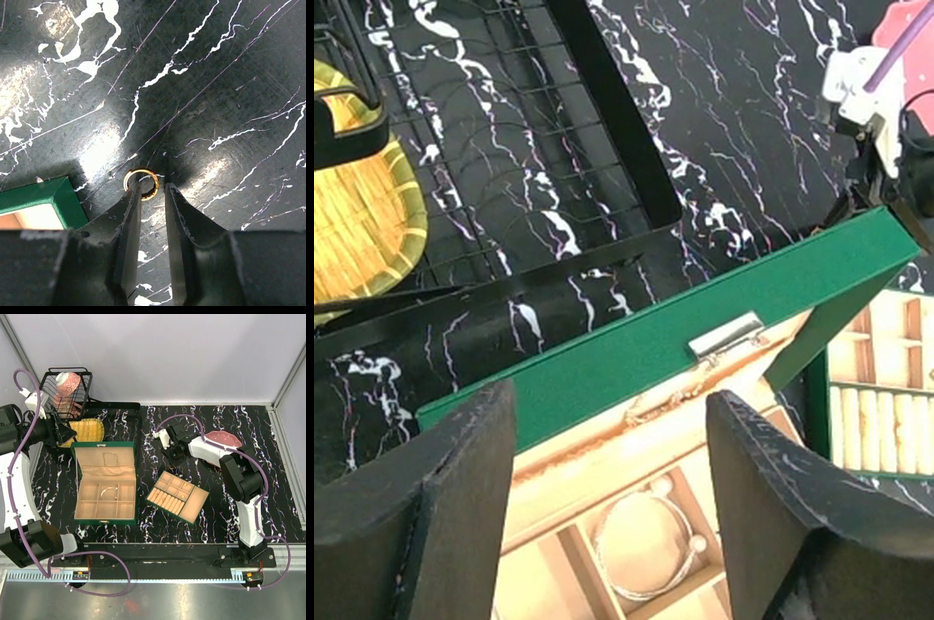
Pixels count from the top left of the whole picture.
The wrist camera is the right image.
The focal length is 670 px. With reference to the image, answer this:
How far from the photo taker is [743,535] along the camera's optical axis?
11.0 cm

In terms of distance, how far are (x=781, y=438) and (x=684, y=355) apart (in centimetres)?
14.0

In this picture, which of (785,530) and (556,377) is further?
(556,377)

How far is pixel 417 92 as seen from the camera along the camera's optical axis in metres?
0.486

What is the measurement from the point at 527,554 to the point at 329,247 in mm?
225

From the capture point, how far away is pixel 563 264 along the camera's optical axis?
1.369 ft

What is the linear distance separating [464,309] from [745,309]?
0.222 m

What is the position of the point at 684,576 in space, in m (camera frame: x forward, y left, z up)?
(0.446, -0.041, -0.181)

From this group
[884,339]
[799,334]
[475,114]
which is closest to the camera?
[799,334]

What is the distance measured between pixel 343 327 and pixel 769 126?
392 millimetres

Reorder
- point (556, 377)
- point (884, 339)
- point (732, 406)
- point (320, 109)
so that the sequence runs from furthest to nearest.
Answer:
1. point (884, 339)
2. point (556, 377)
3. point (320, 109)
4. point (732, 406)

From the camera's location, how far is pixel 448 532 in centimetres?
8.7

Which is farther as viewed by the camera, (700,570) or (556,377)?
(700,570)

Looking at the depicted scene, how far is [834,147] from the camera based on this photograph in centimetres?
60.3

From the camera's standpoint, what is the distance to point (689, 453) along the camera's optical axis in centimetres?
41.4

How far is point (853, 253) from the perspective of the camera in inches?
11.58

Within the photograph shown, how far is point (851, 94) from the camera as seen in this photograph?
40.7 cm

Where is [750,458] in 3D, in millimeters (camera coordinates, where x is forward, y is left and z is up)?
(105, -20, -24)

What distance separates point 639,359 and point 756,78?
43.0 cm

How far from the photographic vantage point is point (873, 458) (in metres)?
0.503

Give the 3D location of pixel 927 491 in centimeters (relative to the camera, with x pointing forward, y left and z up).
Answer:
(53.4, -24.7, -14.7)

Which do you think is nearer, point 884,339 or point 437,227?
point 437,227

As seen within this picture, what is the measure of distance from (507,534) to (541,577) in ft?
0.207
